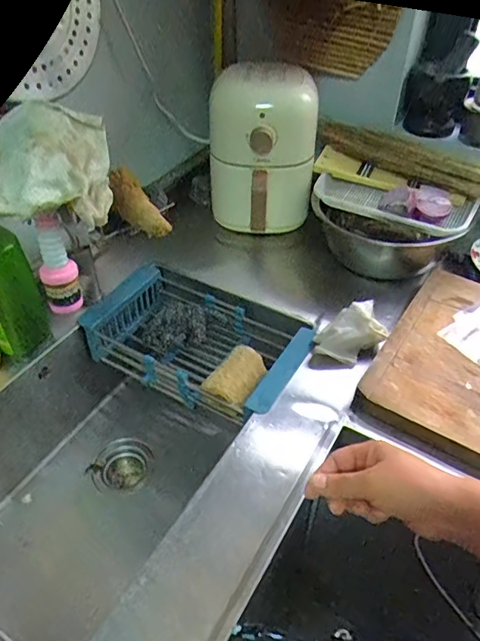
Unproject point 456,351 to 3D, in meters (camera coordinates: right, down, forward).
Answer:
(0.333, 0.048, 0.758)

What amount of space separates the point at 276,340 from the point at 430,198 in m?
0.38

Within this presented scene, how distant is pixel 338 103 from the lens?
43.30 inches

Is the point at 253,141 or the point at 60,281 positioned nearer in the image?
the point at 60,281

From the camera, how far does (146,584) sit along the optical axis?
0.54m

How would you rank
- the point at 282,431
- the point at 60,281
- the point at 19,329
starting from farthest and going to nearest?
the point at 19,329 > the point at 282,431 > the point at 60,281

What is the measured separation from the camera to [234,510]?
622mm

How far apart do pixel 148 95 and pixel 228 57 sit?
0.639 ft

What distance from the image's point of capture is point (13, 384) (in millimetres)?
809

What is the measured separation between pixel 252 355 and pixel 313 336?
0.358 feet

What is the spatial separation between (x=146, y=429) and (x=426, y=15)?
949 millimetres

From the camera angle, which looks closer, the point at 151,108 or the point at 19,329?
the point at 19,329

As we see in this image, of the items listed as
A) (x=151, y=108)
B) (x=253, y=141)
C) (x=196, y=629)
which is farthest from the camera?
(x=151, y=108)

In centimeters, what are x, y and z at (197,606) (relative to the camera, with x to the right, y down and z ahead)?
(-4.6, 30.4, 52.3)

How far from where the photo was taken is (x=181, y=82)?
98.5cm

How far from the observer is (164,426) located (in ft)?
3.21

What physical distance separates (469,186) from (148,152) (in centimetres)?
66.4

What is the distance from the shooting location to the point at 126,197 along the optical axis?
83.6 cm

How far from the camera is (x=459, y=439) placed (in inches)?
25.49

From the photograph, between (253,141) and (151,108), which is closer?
(253,141)

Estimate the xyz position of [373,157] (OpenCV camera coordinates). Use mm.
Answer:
(274, -335, 1008)

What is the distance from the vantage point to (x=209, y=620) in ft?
1.70

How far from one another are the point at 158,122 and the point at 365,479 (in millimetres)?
892
